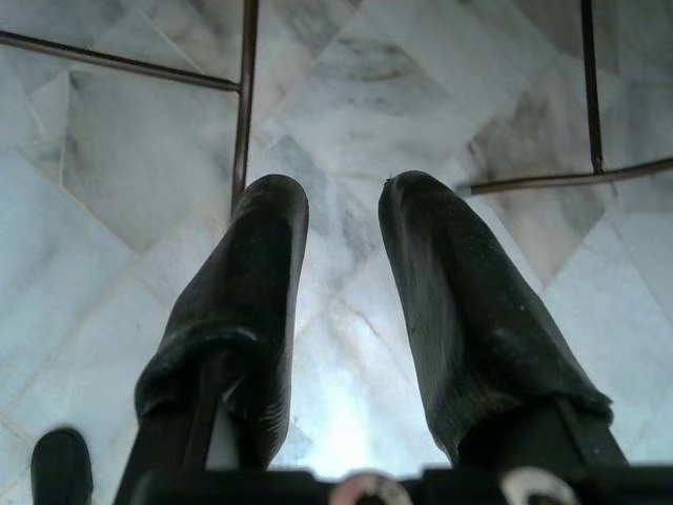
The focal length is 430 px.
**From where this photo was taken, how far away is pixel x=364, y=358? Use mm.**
That's 728 mm.

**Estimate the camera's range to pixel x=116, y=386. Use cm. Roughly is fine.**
About 64 cm from the camera.

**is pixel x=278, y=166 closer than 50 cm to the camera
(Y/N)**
N.

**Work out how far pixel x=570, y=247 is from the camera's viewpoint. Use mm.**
Close to 867 mm.

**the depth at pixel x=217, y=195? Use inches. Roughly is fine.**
I'd say 29 in.

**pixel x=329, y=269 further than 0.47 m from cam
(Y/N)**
Y.

